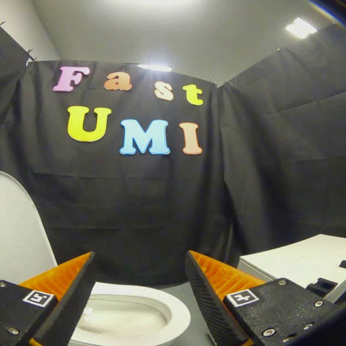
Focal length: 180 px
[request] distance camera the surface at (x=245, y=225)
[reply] The z-distance from the camera to the surface at (x=245, y=225) is 111.7 cm.
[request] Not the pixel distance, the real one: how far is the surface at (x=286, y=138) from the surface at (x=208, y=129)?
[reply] The actual distance between the surface at (x=286, y=138) and the surface at (x=208, y=129) is close to 63.0 cm.
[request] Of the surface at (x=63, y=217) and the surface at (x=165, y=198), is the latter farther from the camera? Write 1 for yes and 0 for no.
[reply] 1
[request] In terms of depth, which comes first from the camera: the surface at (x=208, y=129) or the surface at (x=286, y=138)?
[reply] Of the surface at (x=208, y=129) and the surface at (x=286, y=138), the camera is closer to the surface at (x=286, y=138).
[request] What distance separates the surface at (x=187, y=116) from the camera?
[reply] Relative to the camera, the surface at (x=187, y=116) sits at a depth of 136.2 cm.
